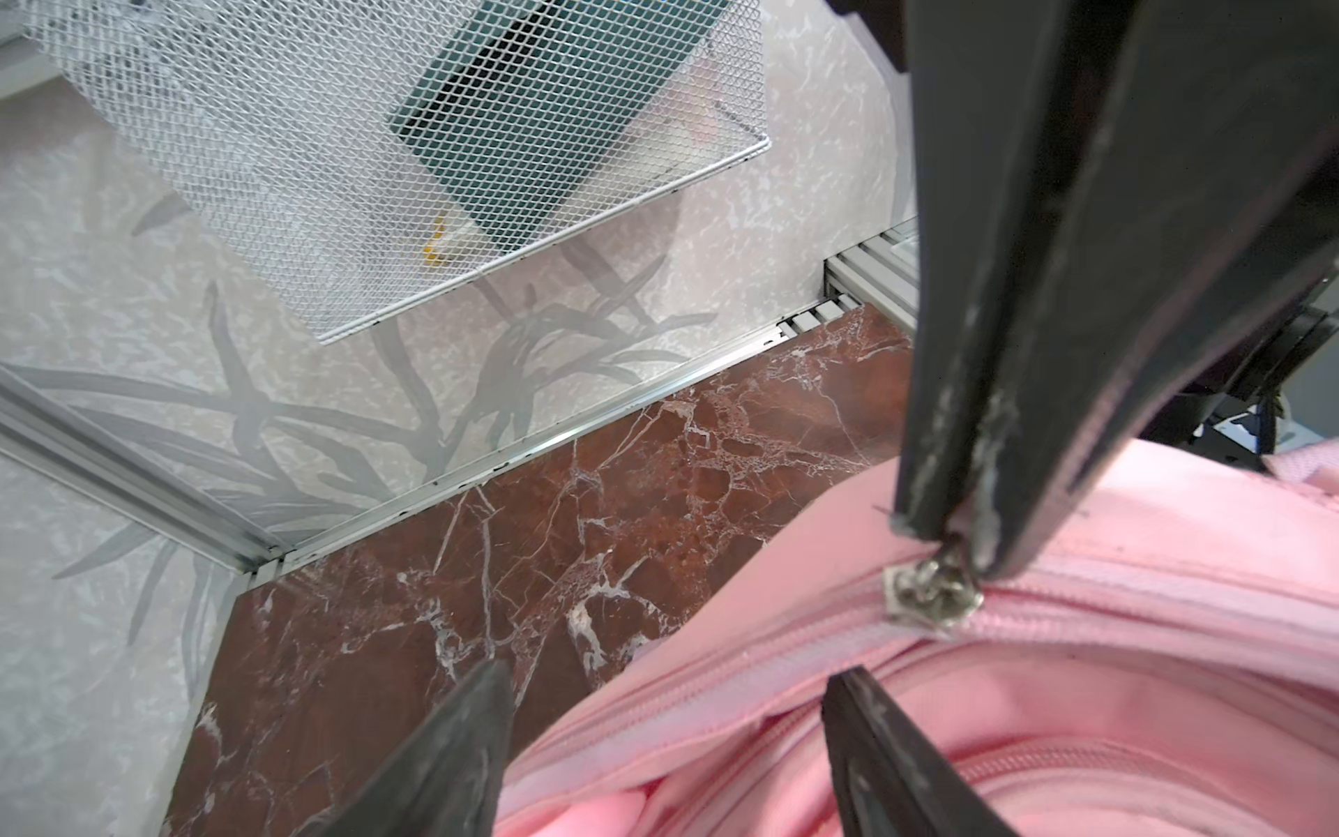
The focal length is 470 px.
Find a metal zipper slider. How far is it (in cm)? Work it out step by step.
Location: (932, 591)
Edge pixels: (887, 613), (973, 573)
Size in pixels = sqrt((973 - 887)^2 + (613 - 573)^2) = 95 px
Physical size ≈ 1.3 cm
Distance from the camera = focal length * physical size / size in pixels = 470 * 1.3 / 95 = 6.4 cm
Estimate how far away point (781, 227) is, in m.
0.519
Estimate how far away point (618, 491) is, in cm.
42.7
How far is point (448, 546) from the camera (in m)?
0.436
